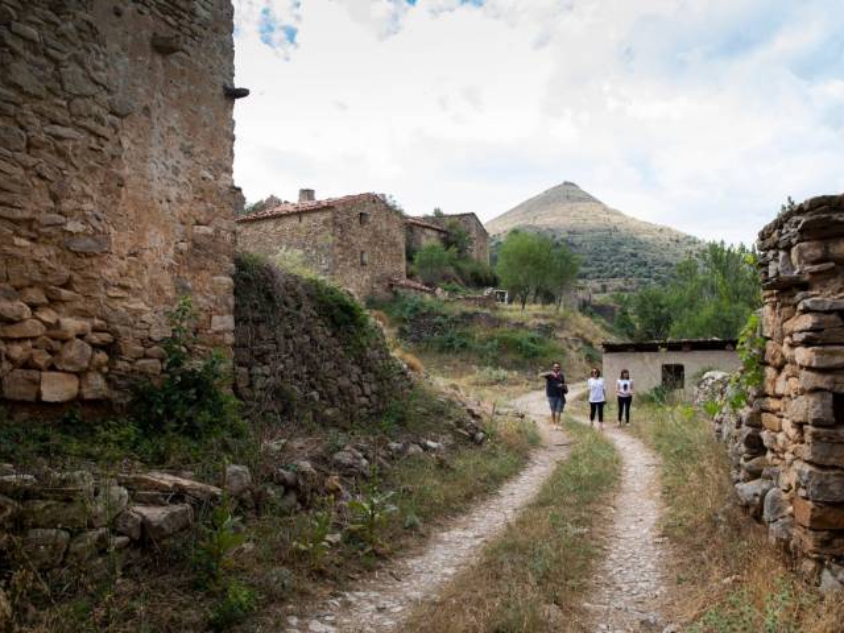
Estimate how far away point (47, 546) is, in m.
3.660
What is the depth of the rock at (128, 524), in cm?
412.9
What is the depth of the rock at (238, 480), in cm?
538.3
